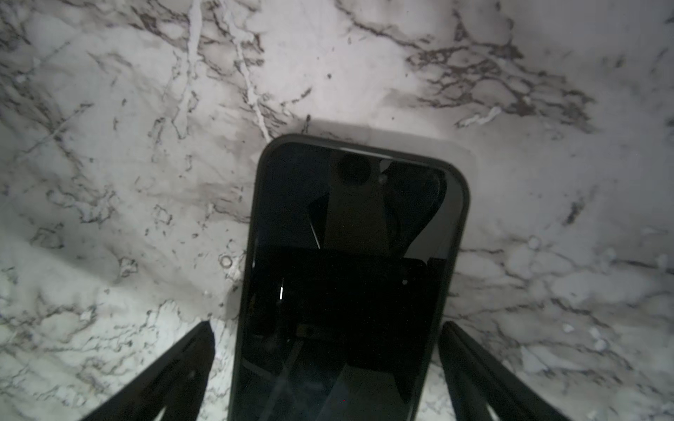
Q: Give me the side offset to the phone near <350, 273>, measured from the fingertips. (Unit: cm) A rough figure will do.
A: 1 centimetre to the right.
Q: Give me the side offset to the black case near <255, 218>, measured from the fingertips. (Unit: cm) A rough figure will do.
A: 3 centimetres to the left.
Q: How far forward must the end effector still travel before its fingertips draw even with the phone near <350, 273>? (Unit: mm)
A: 10 millimetres.
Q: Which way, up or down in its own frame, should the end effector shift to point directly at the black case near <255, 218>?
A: Go up.
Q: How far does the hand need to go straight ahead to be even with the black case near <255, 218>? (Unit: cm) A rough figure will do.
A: 2 centimetres.
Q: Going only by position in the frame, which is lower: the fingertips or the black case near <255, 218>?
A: In the frame, the fingertips appear lower than the black case near <255, 218>.
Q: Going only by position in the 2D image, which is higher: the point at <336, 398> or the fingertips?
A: In the 2D image, the fingertips appear higher than the point at <336, 398>.
